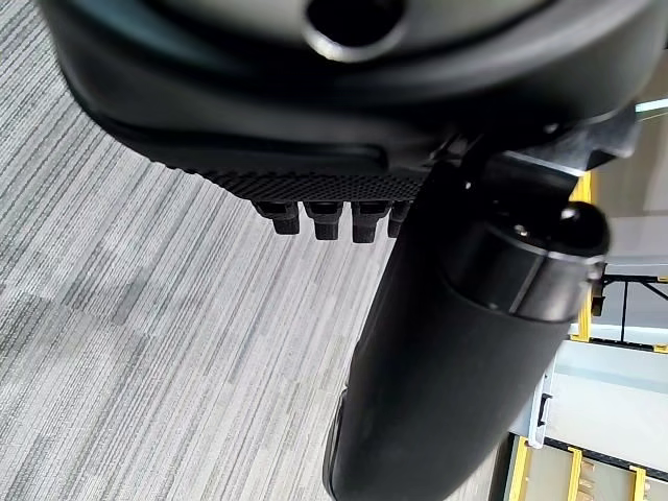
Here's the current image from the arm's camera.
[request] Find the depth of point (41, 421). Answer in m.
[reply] Its depth is about 0.490 m.
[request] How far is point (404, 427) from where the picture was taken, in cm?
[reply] I'd say 7.7 cm.
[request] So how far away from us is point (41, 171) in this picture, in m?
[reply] About 0.483 m from the camera.
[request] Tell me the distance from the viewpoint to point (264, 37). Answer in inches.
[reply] Depth: 1.7 in.
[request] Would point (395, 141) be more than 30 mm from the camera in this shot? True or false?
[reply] True.
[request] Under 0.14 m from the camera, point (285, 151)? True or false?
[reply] True.
